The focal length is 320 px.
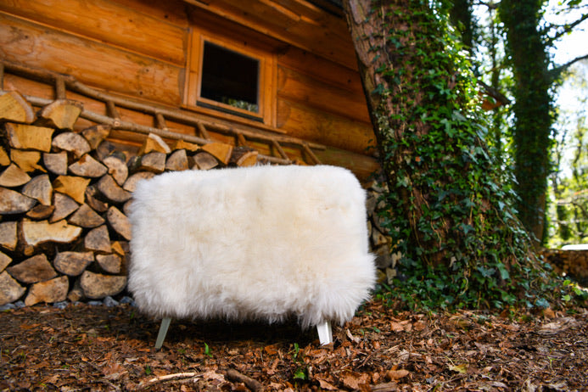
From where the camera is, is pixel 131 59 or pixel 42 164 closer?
pixel 42 164

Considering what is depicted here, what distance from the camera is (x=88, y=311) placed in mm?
2244

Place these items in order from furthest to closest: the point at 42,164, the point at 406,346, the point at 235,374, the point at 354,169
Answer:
1. the point at 354,169
2. the point at 42,164
3. the point at 406,346
4. the point at 235,374

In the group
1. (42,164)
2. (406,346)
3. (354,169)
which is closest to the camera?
(406,346)

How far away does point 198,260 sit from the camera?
1.54m

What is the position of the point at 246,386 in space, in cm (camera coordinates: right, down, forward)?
(-18, 72, 121)

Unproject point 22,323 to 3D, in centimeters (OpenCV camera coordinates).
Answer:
(-158, 75, 188)

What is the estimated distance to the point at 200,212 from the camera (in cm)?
156

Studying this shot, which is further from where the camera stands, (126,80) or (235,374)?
(126,80)

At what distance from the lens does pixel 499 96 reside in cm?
480

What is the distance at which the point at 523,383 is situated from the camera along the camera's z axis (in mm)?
1178

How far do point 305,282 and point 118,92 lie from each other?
8.86 feet

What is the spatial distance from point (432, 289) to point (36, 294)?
276 cm

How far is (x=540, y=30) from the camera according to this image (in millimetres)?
5082

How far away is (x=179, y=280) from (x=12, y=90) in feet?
6.29

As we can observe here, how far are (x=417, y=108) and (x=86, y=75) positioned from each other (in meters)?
2.83

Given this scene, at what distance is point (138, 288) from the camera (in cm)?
163

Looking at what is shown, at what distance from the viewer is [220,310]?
1511 mm

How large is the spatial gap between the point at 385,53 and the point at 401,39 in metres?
0.16

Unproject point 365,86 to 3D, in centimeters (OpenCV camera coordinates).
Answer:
(62, -95, 282)

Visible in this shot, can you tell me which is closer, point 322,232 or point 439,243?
point 322,232

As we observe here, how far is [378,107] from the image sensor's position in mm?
2695

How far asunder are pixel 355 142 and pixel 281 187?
3.29 metres
